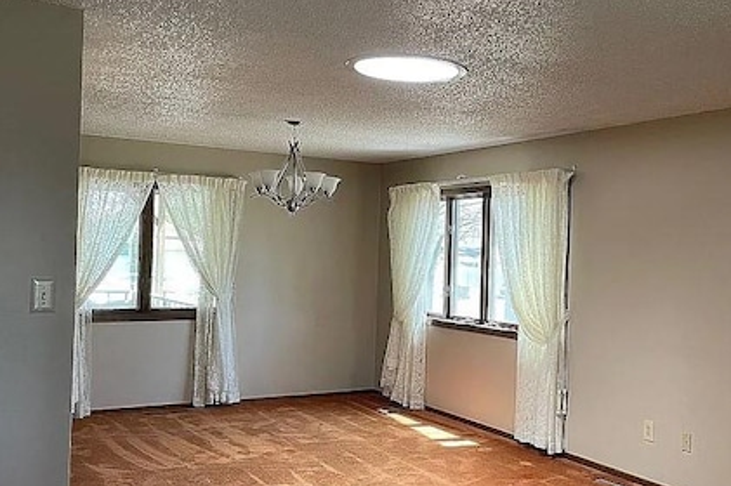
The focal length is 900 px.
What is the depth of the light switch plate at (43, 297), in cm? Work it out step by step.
Edge pixels: (42, 278), (42, 312)
Physical size ≈ 11.8 cm
Size in the image = 312 - 278 = 34 px
Distance from the camera = focal length × physical size / size in the image = 900 × 11.8 / 34 = 312.4 cm
